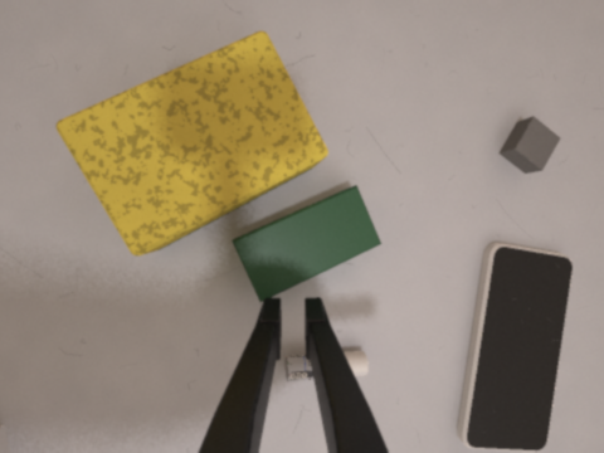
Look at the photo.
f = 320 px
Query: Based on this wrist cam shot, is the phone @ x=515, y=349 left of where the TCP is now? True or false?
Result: false
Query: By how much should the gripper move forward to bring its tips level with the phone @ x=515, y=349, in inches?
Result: 1.3 inches
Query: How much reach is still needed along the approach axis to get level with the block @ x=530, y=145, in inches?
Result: 2.6 inches
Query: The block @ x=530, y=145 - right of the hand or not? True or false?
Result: true
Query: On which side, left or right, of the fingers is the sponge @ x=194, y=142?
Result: left
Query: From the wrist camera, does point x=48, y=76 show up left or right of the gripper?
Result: left
